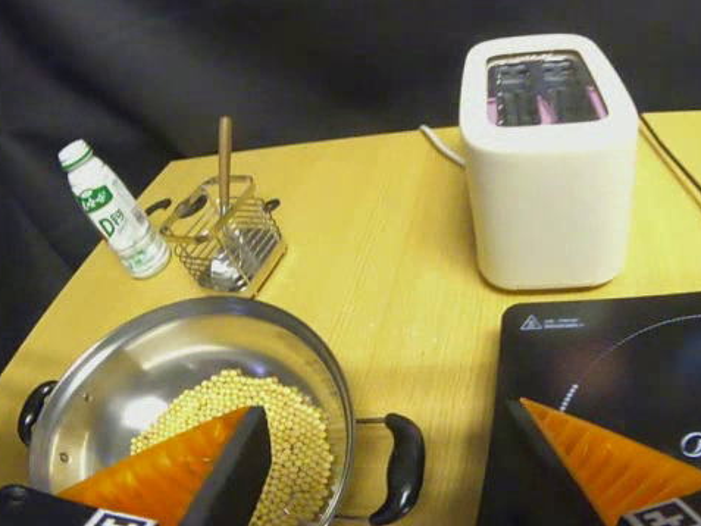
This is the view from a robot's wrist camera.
As for the toaster at (545, 168) and point (259, 12), the farther away is point (259, 12).
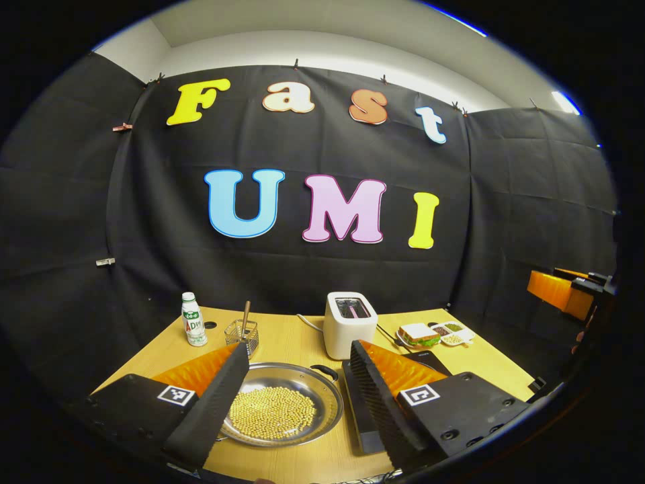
As for the snack tray at (453, 336) and point (265, 158), the farther away is point (265, 158).
